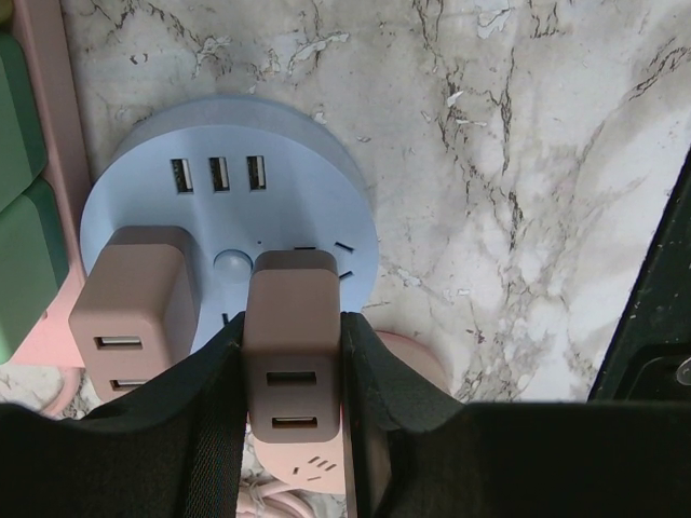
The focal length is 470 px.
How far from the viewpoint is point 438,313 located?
0.774 feet

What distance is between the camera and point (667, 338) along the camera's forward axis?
0.265 meters

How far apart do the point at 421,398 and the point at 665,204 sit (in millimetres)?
187

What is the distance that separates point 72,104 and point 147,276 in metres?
0.069

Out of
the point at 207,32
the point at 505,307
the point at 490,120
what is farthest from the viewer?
the point at 505,307

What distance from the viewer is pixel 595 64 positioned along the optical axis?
0.562 feet

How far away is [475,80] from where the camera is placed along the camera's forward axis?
0.557 ft

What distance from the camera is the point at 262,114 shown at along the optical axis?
0.152m

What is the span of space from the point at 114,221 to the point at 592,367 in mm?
260

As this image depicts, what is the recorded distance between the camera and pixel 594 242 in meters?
0.219

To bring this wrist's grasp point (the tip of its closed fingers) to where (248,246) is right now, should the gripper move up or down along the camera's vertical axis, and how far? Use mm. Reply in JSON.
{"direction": "up", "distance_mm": 25}

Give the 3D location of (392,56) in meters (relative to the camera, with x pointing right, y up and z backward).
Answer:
(0.016, 0.069, -0.162)

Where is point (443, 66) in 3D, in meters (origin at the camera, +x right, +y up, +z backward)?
(0.034, 0.067, -0.166)

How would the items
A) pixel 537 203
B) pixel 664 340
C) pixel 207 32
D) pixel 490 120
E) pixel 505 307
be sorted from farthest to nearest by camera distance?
pixel 664 340, pixel 505 307, pixel 537 203, pixel 490 120, pixel 207 32

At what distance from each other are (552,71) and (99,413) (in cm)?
17.6

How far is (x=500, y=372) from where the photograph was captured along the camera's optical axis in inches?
10.54

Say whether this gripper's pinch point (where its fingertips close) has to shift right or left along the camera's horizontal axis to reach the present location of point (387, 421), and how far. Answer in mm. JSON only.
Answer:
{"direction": "right", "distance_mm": 21}

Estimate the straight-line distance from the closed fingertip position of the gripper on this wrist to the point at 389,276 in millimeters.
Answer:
80

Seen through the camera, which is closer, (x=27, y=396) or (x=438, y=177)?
(x=438, y=177)

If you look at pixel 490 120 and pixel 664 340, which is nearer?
pixel 490 120

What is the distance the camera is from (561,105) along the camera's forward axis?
0.587 ft

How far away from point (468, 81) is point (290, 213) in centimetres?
7.9

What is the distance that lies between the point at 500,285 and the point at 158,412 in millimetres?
190

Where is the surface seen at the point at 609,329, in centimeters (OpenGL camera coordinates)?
(14.1, -3.8, -25.6)

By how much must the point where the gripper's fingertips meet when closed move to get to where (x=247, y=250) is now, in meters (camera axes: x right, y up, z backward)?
(-0.020, 0.023, -0.019)

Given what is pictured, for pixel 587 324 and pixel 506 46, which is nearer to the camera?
pixel 506 46

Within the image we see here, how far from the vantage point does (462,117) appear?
17.7 centimetres
